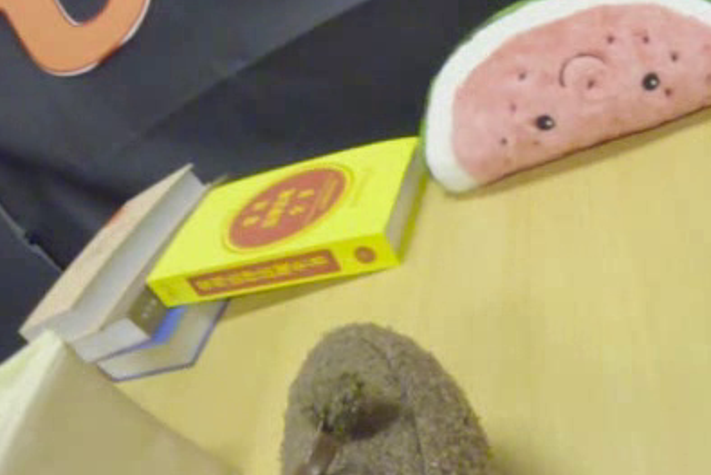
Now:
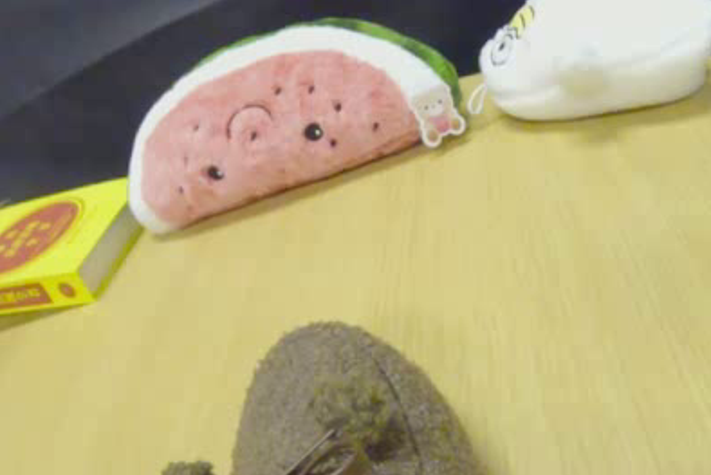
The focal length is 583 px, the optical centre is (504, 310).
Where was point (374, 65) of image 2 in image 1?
[700, 19]
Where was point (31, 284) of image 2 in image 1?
[315, 252]
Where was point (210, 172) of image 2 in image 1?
[539, 122]
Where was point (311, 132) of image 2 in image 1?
[648, 82]
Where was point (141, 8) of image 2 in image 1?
out of view
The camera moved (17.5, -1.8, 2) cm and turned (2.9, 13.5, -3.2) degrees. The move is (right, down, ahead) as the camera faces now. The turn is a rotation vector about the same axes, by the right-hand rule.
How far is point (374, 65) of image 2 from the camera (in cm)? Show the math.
Match in image 1: (700, 19)
Lens distortion: too large to triangulate
Estimated depth ≈ 40.1 cm
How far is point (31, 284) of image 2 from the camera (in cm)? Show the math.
Match in image 1: (315, 252)
Lens distortion: too large to triangulate
Estimated depth ≈ 39.7 cm
